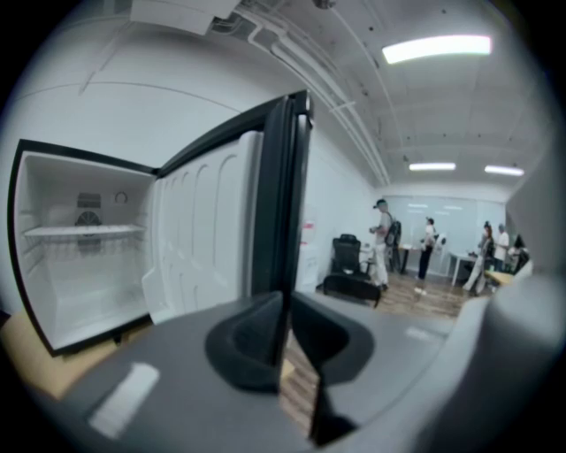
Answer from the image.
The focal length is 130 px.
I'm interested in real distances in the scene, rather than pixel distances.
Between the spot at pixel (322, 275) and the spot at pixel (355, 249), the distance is 0.75 meters.
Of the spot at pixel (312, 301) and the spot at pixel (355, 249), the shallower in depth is the spot at pixel (312, 301).
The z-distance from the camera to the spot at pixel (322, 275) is 2.24 meters.
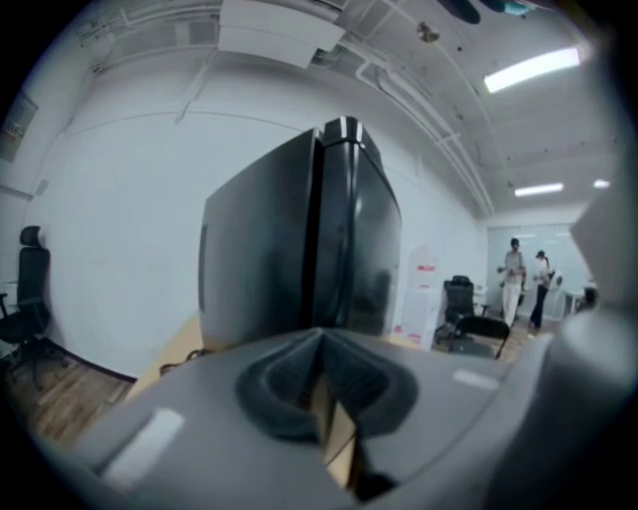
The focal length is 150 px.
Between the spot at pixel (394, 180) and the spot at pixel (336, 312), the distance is 1.79 meters.
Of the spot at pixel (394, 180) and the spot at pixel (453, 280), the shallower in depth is the spot at pixel (394, 180).
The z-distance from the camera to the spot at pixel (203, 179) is 0.73 meters.
